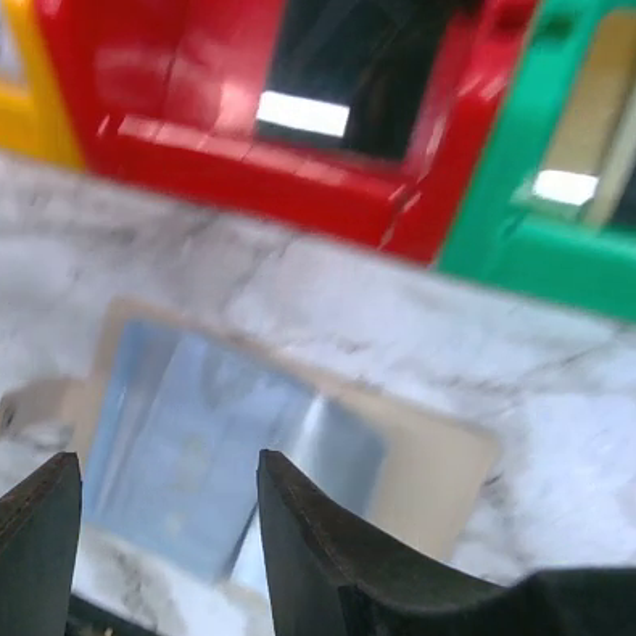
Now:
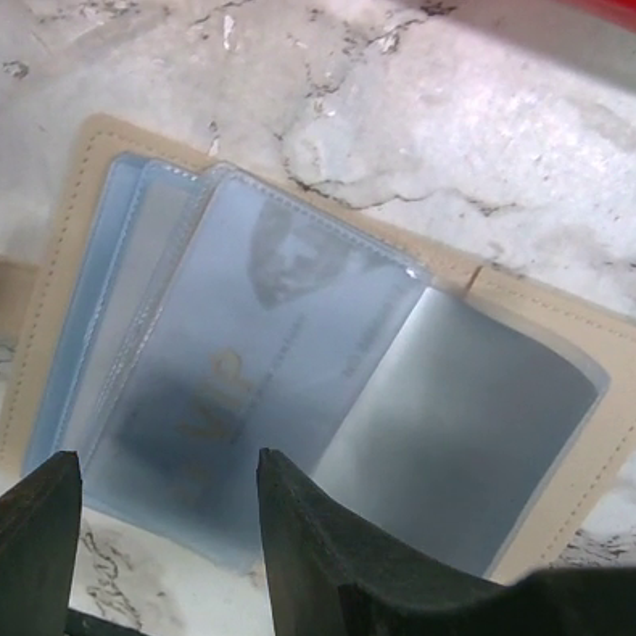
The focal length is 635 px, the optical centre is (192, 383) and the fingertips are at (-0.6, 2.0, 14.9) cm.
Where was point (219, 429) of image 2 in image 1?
[191, 485]
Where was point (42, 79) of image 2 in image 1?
[88, 278]
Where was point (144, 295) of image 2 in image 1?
[143, 401]
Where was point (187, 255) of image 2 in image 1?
[165, 378]
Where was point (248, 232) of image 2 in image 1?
[199, 364]
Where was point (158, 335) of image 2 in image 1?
[151, 425]
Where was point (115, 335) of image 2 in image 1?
[128, 425]
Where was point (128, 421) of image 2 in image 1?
[137, 479]
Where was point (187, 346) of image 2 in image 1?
[168, 432]
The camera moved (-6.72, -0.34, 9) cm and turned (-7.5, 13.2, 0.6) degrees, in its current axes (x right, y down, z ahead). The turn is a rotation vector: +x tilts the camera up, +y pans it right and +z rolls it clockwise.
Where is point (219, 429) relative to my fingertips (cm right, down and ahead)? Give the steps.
Match in image 1: (191, 485)
Lens distortion: small
With the camera's turn undone = (191, 485) rotated by (7.5, -13.2, -0.6) degrees = (43, 403)
Parallax in x = 43 - 219 = -176 px
Pixels from centre = 43 - 192 = -149 px
Depth = (focal length * move right - pixels from centre * move ahead) / parallax = (635 * (-6.72) - (-149) * 9) / (-176) = (-4267.2 - (-1341)) / (-176) = -2926.2 / (-176) = 16.6 cm
Right of the camera = (x - centre x) * depth / focal length = (219 - 192) * 16.6 / 635 = 0.7 cm
Down from the camera = (y - centre y) * depth / focal length = (429 - 383) * 16.6 / 635 = 1.2 cm
From the fingertips = (right, down, depth) - fingertips = (0.7, 1.2, 16.6) - (-0.6, 2.0, 14.9) = (1.3, -0.8, 1.7) cm
If I closed now, would that point be between the fingertips? no
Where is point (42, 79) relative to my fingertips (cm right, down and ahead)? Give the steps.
Match in image 1: (88, 278)
Lens distortion: small
With the camera's turn undone = (88, 278) rotated by (7.5, -13.2, -0.6) degrees = (-79, 181)
Parallax in x = -79 - 42 = -121 px
Pixels from centre = -79 - 192 = -271 px
Depth = (focal length * move right - pixels from centre * move ahead) / parallax = (635 * (-6.72) - (-271) * 9) / (-121) = (-4267.2 - (-2439)) / (-121) = -1828.2 / (-121) = 15.1 cm
Right of the camera = (x - centre x) * depth / focal length = (42 - 192) * 15.1 / 635 = -3.6 cm
Down from the camera = (y - centre y) * depth / focal length = (79 - 383) * 15.1 / 635 = -7.2 cm
From the fingertips = (right, down, depth) - fingertips = (-3.6, -7.2, 15.1) - (-0.6, 2.0, 14.9) = (-3.0, -9.2, 0.2) cm
If I closed now, would that point be between the fingertips? no
